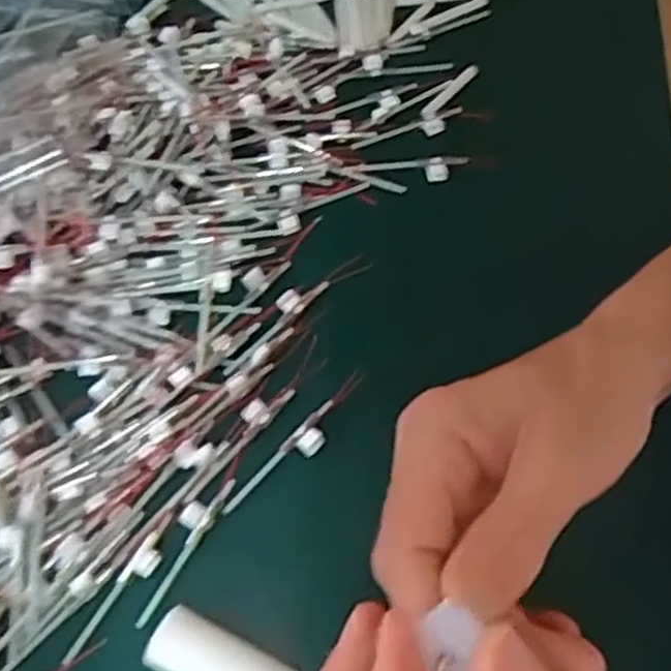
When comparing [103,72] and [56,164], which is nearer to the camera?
[56,164]

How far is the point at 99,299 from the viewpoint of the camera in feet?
1.159

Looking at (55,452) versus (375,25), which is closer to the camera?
(55,452)

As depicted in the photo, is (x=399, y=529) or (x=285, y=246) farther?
(x=285, y=246)

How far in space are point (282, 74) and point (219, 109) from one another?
4.1 cm

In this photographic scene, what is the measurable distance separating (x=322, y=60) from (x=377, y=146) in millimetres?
59

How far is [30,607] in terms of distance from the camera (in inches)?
11.99

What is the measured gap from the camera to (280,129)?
0.399 metres

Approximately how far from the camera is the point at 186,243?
373 mm

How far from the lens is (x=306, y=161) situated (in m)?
0.391

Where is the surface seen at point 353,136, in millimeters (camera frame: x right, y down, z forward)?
(9, -99, 401)

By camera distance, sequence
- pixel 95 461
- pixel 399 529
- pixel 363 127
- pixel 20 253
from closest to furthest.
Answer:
pixel 399 529
pixel 95 461
pixel 20 253
pixel 363 127

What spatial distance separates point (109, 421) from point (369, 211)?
150 millimetres

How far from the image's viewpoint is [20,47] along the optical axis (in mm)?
412

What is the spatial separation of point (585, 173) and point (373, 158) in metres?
0.118

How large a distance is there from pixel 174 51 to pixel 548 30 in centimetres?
20.2

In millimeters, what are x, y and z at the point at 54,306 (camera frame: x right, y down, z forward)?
(-118, -13, 354)

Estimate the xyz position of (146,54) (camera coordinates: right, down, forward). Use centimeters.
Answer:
(-9.4, -14.0, 40.8)

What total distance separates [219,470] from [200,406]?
0.028 meters

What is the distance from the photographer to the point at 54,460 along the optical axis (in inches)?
12.90

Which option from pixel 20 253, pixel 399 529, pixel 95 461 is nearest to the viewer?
pixel 399 529

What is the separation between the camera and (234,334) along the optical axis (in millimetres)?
354

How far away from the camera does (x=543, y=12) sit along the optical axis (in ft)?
1.456
